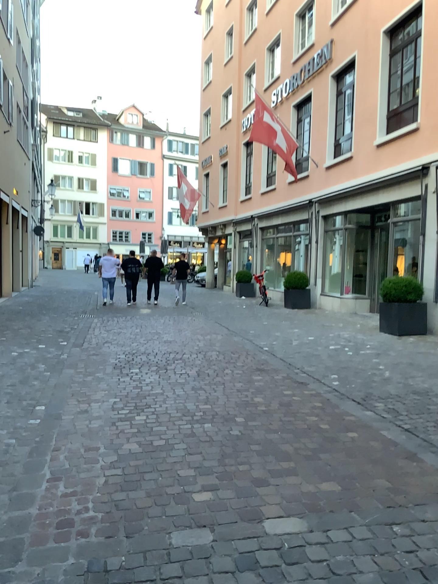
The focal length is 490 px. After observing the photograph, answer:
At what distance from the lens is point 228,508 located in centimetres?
252

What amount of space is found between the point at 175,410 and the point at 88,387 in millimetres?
1184

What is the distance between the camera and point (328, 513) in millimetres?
2484

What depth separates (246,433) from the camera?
12.0ft

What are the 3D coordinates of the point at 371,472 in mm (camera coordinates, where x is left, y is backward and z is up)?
(-951, -3004, -1154)

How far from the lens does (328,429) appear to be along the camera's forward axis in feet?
12.5

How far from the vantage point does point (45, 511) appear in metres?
2.54

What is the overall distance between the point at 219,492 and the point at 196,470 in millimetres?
327

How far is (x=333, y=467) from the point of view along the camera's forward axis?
10.0 ft

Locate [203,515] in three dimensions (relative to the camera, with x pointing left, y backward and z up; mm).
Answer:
(76, -2457, -1163)

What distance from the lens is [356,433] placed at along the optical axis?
12.2ft

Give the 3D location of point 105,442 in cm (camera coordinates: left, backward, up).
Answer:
(80, -345, -112)

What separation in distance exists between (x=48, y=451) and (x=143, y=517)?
1175 millimetres

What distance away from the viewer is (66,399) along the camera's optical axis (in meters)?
4.54

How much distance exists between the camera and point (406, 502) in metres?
2.63
